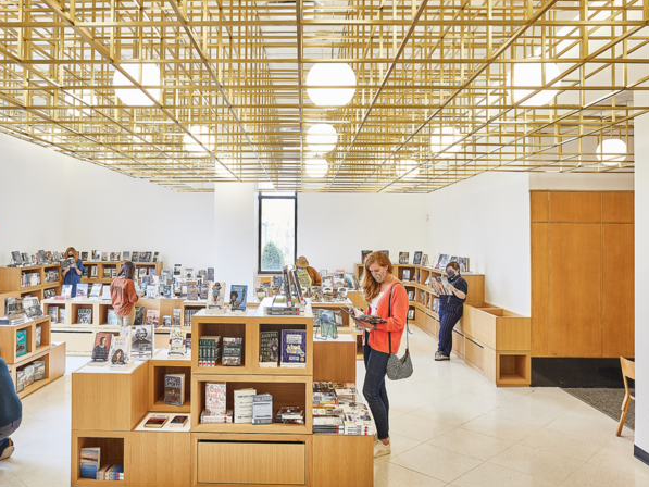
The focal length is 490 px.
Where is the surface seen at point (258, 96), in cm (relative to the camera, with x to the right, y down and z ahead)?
(-83, -182, 595)

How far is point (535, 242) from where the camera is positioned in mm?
7733

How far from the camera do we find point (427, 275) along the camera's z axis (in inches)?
495

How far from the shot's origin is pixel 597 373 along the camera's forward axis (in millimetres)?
7788

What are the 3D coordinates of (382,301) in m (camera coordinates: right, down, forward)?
(0.53, 0.54, 4.70)

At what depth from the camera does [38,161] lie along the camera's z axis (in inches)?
444

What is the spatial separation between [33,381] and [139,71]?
16.9ft

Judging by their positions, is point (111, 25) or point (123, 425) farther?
point (123, 425)

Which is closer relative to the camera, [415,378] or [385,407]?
[385,407]

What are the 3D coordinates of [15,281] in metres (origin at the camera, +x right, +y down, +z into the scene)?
(-6.36, 0.77, 9.64)

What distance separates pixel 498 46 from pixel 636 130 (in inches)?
88.7

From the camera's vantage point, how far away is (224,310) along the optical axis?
4.43 m

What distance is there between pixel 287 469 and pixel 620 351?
6.07 meters

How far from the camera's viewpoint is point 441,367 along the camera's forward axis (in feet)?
28.3

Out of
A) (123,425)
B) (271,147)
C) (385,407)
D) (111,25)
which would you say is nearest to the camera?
(111,25)

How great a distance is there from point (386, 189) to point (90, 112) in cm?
935

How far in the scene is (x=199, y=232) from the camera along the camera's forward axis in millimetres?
13664

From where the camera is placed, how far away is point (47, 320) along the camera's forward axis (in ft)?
23.0

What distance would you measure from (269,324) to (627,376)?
420cm

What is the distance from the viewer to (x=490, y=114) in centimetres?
666

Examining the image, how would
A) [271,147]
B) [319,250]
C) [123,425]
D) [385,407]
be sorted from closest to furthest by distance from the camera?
1. [123,425]
2. [385,407]
3. [271,147]
4. [319,250]

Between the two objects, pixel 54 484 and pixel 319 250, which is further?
pixel 319 250

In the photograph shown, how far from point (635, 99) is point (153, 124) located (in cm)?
526
